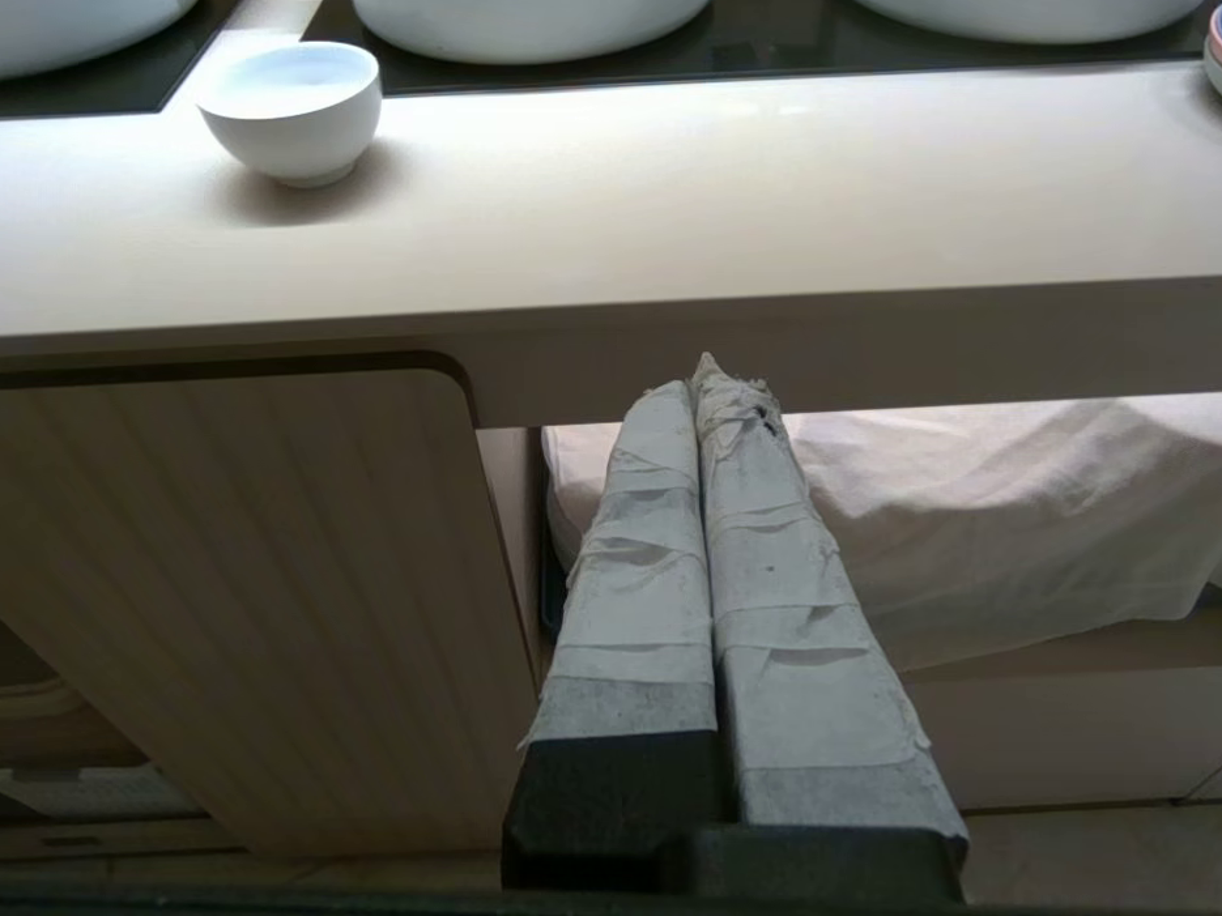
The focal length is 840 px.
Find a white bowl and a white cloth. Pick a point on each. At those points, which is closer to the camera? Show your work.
White bowl: pixel (502, 18), depth ~ 61.5 cm
White cloth: pixel (1037, 522), depth ~ 74.8 cm
Depths: 61.5 < 74.8
Closer: white bowl
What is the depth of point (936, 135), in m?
0.57
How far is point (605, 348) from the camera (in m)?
0.47
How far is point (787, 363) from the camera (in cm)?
47.8
